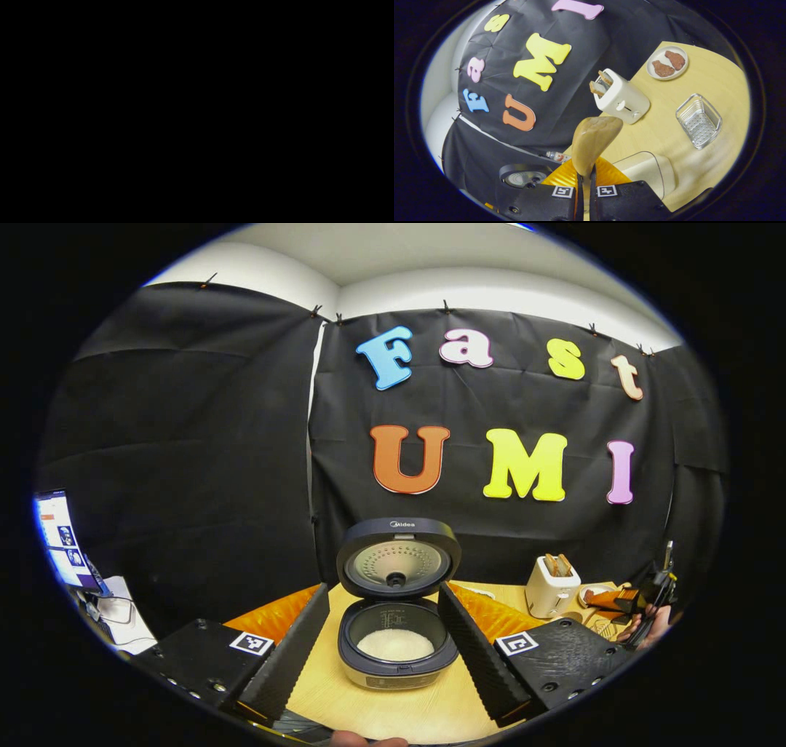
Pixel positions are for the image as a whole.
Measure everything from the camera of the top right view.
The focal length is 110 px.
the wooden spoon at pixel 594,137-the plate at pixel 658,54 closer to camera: The wooden spoon.
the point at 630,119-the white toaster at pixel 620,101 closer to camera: The white toaster at pixel 620,101.
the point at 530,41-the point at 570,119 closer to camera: The point at 530,41.
